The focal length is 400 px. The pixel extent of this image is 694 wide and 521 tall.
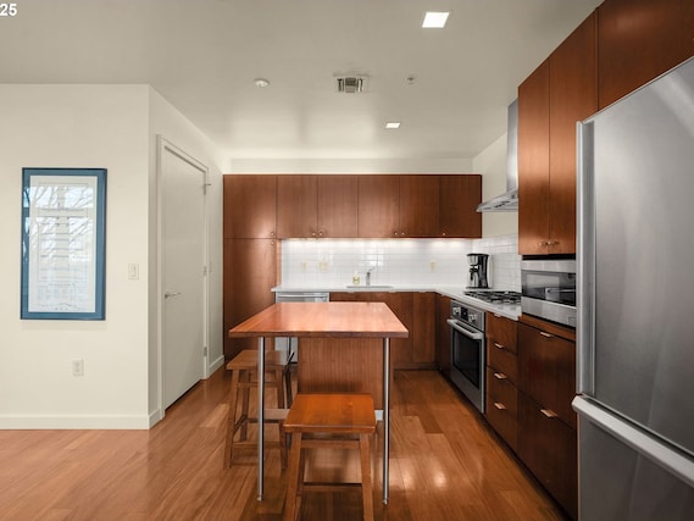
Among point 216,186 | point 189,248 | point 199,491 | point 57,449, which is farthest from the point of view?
point 216,186

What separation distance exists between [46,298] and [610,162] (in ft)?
11.5

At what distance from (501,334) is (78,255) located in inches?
120

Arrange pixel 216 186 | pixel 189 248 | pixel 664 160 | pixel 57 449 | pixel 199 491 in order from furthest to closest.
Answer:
pixel 216 186
pixel 189 248
pixel 57 449
pixel 199 491
pixel 664 160

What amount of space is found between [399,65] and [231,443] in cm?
260

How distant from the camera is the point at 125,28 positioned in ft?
7.43

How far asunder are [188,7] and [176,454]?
2.59m

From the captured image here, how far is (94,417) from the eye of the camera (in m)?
2.97

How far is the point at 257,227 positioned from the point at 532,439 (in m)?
3.64

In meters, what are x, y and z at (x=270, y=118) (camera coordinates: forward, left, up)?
(3.66, 0.70, 1.29)

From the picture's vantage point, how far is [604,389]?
1.15 metres

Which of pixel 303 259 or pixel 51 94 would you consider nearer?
pixel 51 94

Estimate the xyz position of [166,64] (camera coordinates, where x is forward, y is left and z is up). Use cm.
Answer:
(267, 120, 130)

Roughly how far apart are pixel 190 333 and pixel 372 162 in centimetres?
292

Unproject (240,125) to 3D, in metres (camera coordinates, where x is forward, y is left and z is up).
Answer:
(3.84, 1.01, 1.29)

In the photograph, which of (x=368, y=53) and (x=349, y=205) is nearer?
(x=368, y=53)

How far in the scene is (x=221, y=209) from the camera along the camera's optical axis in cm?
480

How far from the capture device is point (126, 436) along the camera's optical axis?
2.84 m

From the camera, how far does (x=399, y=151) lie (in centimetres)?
473

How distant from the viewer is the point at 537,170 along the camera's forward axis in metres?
2.23

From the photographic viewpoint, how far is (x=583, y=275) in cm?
121

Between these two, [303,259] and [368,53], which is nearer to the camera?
[368,53]

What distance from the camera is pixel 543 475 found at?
2.04 meters
